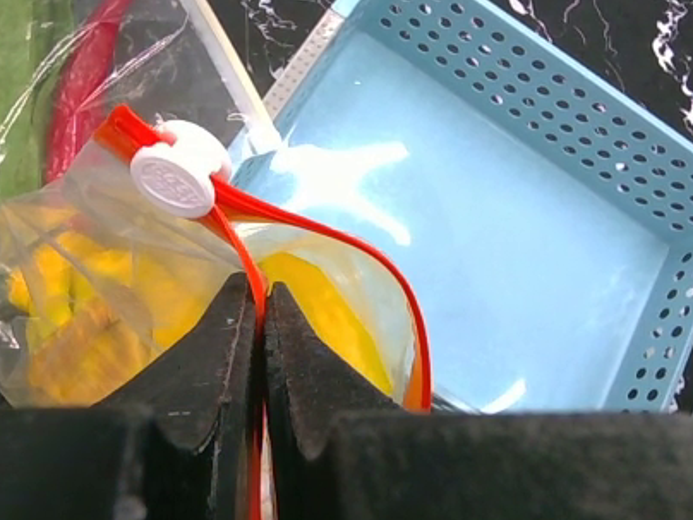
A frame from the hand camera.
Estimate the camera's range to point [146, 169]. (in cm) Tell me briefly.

The range from the camera to point [146, 169] is 11.4 centimetres.

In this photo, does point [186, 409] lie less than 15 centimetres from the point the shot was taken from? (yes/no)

Yes.

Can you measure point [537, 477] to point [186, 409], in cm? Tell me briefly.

Point [537, 477] and point [186, 409] sit about 5.4 centimetres from each other.

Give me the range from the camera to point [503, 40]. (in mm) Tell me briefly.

The depth of point [503, 40] is 402 millimetres.

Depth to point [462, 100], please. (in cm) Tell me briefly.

Along the camera's viewing axis, point [462, 100] is 46.4 centimetres out.

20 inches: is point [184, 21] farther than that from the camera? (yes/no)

No.

